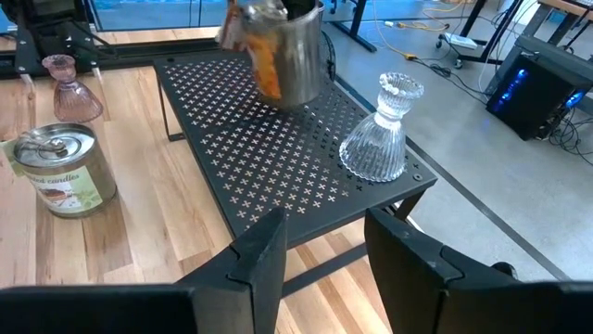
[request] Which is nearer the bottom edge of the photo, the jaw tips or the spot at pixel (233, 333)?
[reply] The spot at pixel (233, 333)
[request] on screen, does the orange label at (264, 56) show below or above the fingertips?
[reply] Above
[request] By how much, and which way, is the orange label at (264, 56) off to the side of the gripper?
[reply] 4.8 centimeters left
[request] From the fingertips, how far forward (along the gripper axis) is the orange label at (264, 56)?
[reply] Approximately 21.5 centimeters
